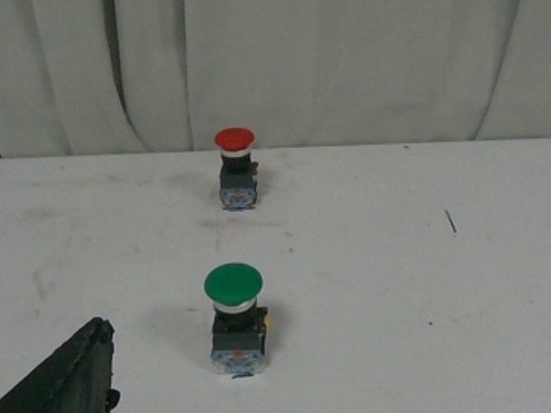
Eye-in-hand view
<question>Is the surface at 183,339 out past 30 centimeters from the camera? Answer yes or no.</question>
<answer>Yes.</answer>
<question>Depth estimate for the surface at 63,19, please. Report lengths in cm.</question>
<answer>58.8 centimeters.</answer>
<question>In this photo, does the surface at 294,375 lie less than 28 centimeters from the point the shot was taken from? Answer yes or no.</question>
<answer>No.</answer>
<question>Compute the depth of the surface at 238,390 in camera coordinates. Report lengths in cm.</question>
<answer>41.9 centimeters.</answer>
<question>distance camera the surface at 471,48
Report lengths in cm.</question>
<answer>62.9 centimeters.</answer>
